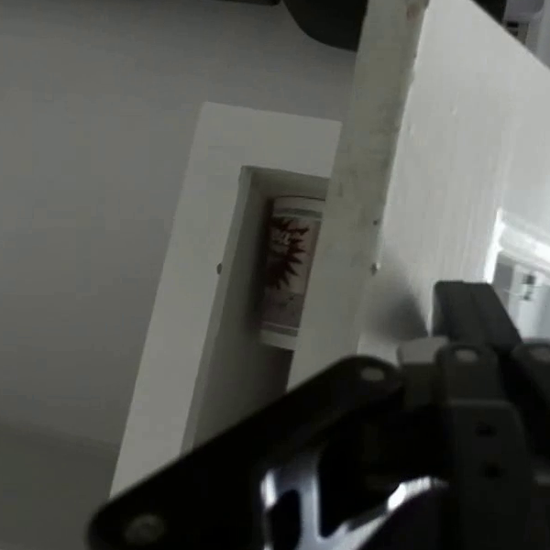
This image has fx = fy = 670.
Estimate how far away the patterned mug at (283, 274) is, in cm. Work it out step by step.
Actual size: about 11.3 cm
Edges: (271, 344), (298, 196)
Apparent size = sqrt((298 - 271)^2 + (344 - 196)^2) = 150 px
Distance = focal length * actual size / apparent size = 670 * 11.3 / 150 = 50.5 cm
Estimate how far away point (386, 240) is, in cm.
16.2
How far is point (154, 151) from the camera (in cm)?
76.9
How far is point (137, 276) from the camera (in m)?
0.753
